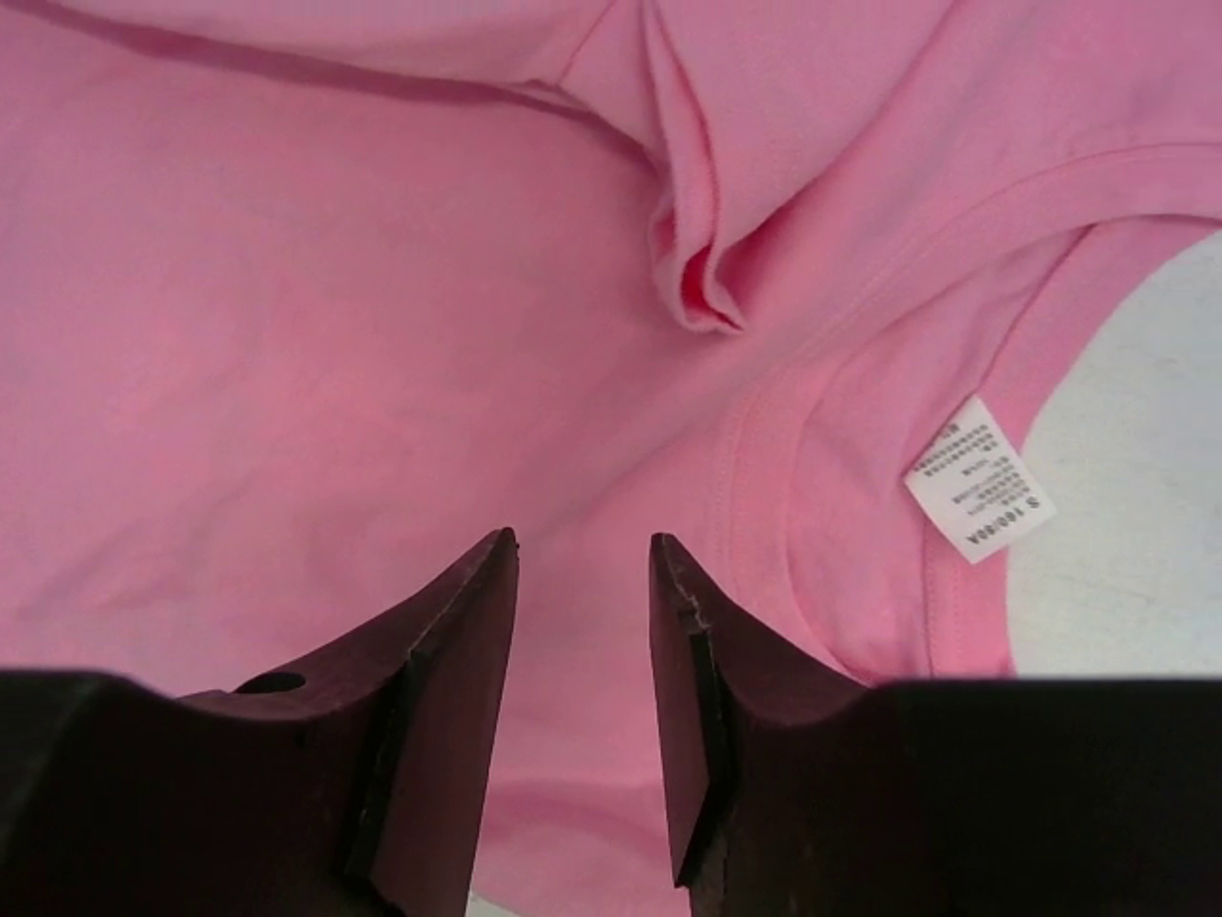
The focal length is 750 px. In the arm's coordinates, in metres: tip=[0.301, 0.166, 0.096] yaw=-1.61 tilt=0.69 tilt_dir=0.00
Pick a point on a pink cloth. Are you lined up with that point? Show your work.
Pink cloth: pixel (337, 325)
Spot straight below the gripper: (599, 472)
Gap right in the picture ≈ -0.078 m
Gap up in the picture ≈ 0.043 m
Picture right, in the arm's axes = (cos(yaw), sin(yaw)) = (cos(-1.61), sin(-1.61)) = (-0.039, -0.999)
Picture up, in the arm's axes = (-sin(yaw), cos(yaw)) = (0.999, -0.039)
Move = gap right * picture right + gap up * picture up = -0.078 * (-0.039, -0.999) + 0.043 * (0.999, -0.039) = (0.046, 0.076) m
Target = tip + move = (0.301, 0.166) + (0.046, 0.076) = (0.347, 0.242) m
Distance to move = sqrt(0.046^2 + 0.076^2) = 0.089 m
Lined up (within 0.02 m)? 0.089 >= 0.02, so no
